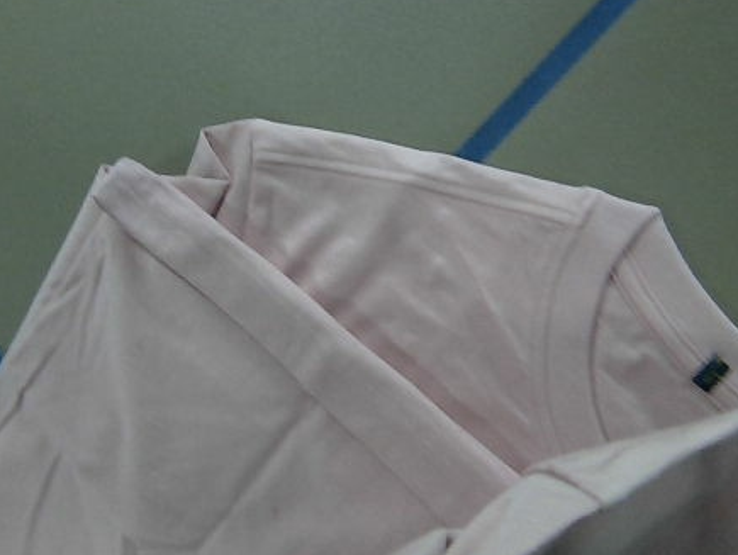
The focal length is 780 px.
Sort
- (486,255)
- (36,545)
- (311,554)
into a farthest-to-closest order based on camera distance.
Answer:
(36,545), (311,554), (486,255)

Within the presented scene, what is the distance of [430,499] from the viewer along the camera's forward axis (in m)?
0.29

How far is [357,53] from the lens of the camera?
11.65 inches

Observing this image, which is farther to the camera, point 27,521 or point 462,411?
point 27,521

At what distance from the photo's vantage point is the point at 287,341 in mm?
304

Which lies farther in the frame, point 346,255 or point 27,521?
point 27,521

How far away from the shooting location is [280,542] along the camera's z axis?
11.99 inches

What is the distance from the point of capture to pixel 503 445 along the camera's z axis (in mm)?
292

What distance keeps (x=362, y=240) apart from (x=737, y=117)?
5.53 inches

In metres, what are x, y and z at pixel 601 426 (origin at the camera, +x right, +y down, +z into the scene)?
(0.083, 0.053, 0.286)

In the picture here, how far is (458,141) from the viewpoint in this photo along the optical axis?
0.29 metres

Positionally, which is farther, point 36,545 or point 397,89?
point 36,545

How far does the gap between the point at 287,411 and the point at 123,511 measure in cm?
8.3

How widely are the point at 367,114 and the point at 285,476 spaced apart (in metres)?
0.14

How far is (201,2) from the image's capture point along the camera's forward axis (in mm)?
307

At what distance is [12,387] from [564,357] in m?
0.22

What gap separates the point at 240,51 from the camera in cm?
30.4

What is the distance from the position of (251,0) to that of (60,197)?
0.11m

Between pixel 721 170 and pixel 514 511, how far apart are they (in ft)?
0.52

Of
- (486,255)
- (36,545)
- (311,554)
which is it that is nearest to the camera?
(486,255)

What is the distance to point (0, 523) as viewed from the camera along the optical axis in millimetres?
327

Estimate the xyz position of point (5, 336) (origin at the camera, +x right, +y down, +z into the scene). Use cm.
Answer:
(-15.2, 2.5, 32.5)

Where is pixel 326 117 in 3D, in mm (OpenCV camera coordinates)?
(-16, -61, 298)
